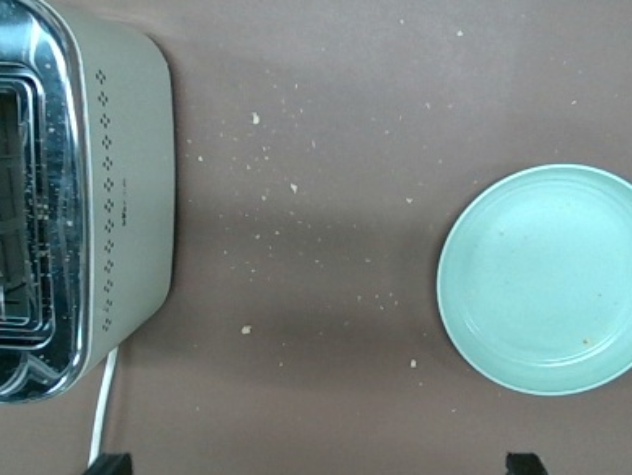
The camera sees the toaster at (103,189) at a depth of 0.396 meters.
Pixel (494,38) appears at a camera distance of 0.498 meters.
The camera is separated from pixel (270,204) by 0.544 meters.
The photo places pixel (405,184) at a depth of 0.529 meters.
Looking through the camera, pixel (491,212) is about 0.518 meters away.
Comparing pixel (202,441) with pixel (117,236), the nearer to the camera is pixel (117,236).
